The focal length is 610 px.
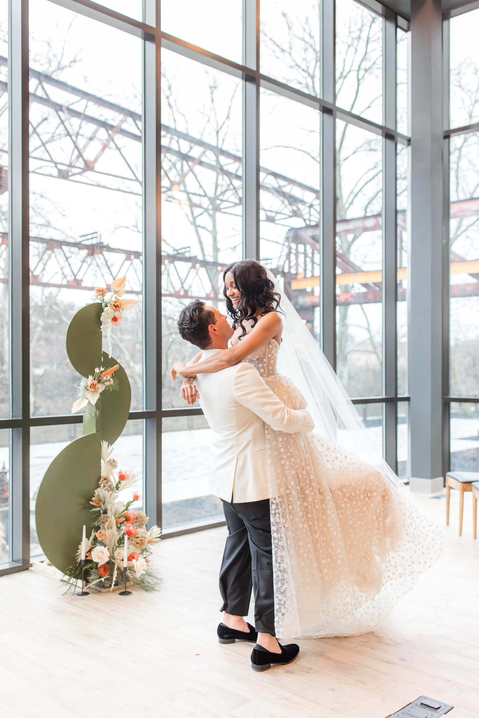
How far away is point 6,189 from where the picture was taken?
379cm

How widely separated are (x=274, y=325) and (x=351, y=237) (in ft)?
13.0

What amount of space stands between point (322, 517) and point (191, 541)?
2.03 m

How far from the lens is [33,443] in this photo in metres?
3.85

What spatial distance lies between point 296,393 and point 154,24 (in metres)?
3.30

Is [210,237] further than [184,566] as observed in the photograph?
Yes

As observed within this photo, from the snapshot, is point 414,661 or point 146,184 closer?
point 414,661

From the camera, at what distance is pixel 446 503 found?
5.29 metres

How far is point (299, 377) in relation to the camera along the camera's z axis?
9.65ft

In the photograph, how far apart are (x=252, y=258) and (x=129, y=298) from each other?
4.37 ft

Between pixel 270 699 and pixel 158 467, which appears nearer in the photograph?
pixel 270 699

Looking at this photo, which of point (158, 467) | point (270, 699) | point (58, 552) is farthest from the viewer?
point (158, 467)

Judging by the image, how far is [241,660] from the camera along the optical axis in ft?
8.23

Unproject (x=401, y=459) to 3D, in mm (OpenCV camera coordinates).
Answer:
(1764, 1092, 6645)

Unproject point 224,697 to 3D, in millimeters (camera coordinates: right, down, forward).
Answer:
(-52, 1211, 2186)

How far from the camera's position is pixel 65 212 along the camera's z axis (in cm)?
407

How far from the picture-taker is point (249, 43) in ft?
16.9

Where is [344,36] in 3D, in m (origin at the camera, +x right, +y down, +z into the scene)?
(1.06, -3.26, 6.18)

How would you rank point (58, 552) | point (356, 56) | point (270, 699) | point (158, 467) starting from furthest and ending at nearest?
1. point (356, 56)
2. point (158, 467)
3. point (58, 552)
4. point (270, 699)

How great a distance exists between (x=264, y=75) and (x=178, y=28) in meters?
0.85

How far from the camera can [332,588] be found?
2.56 m

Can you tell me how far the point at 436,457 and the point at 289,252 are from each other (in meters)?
2.61

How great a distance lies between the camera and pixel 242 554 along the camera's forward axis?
2713 millimetres
